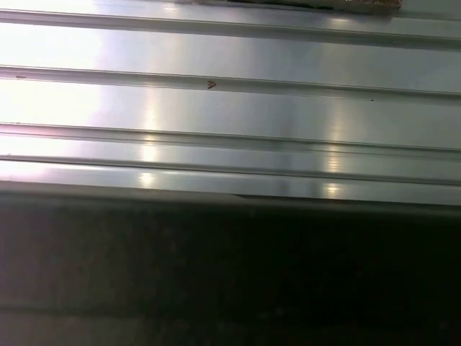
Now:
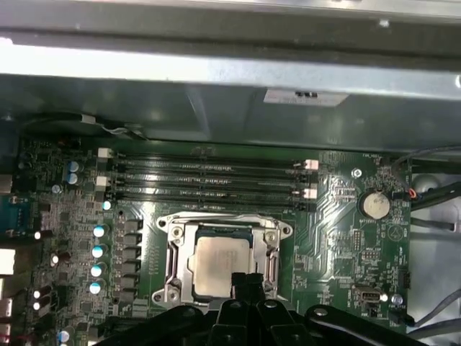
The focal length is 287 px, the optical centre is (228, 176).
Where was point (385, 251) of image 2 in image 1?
out of view
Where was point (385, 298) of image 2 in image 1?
out of view
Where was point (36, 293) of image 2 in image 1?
out of view
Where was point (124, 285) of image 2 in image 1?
out of view
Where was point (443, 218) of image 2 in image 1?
out of view
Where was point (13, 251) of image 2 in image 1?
out of view
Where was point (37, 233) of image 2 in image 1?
out of view
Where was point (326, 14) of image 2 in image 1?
moved
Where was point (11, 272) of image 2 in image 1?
out of view
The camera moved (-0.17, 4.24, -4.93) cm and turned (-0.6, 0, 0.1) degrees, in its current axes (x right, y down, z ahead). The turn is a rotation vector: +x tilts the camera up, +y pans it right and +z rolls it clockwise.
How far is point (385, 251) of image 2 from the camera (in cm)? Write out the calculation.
Same point in image 1: out of view, so can't triangulate
Depth by eye ≈ 21.7 cm
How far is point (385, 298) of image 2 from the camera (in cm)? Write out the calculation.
Same point in image 1: out of view, so can't triangulate
Depth by eye ≈ 20.3 cm
